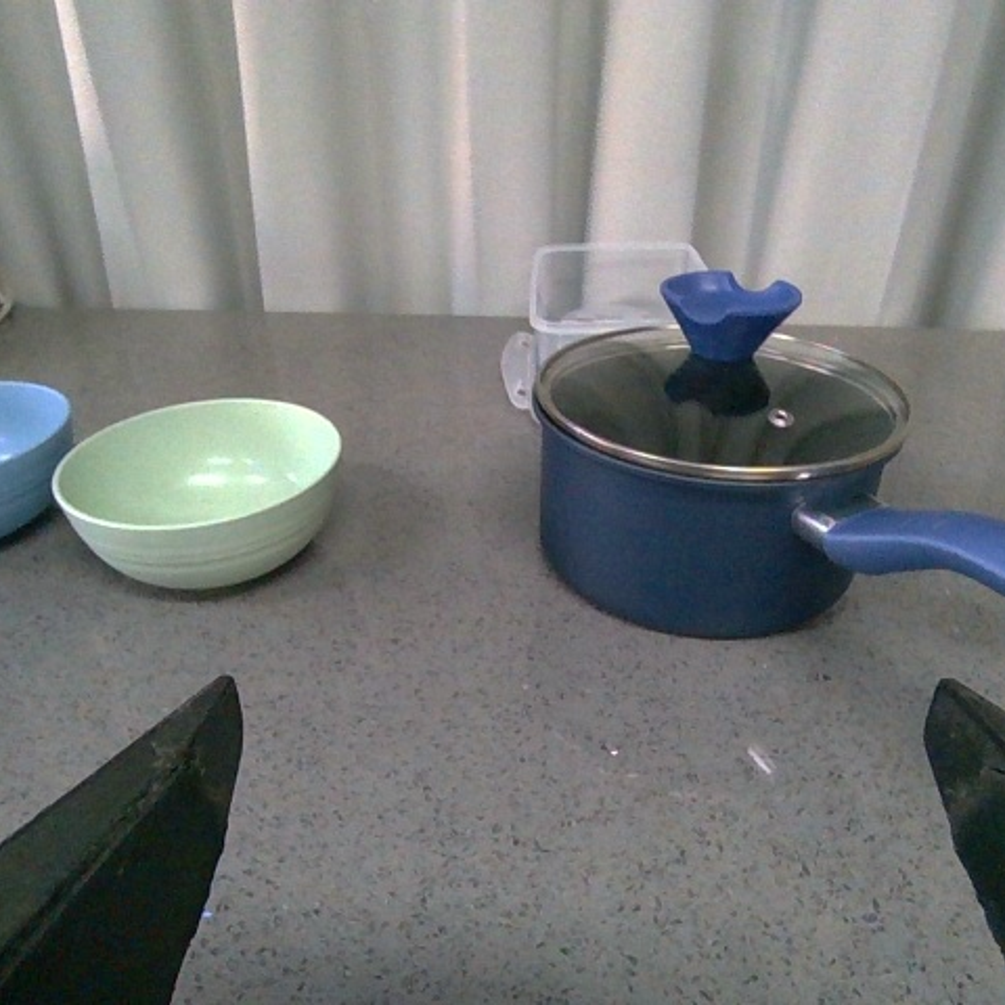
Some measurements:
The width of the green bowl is 12.5 centimetres.
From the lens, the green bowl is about 45.8 centimetres away.
